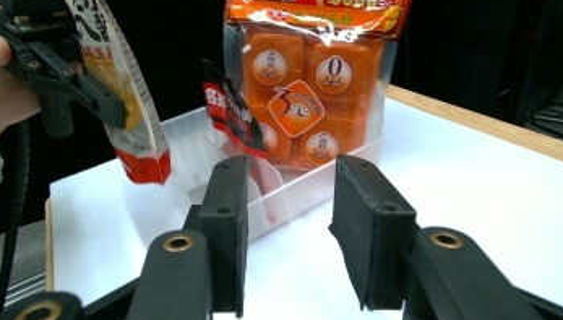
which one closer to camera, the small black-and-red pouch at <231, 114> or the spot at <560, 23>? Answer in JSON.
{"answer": "small black-and-red pouch at <231, 114>"}

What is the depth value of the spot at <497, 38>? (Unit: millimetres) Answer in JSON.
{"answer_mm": 1425}

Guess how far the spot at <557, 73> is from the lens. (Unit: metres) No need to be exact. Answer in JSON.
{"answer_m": 1.65}

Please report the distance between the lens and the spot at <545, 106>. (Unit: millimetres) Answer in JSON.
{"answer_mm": 1759}

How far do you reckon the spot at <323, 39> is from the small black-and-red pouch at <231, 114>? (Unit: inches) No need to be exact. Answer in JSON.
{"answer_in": 5}

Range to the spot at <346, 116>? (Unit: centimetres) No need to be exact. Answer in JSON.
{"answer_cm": 38}

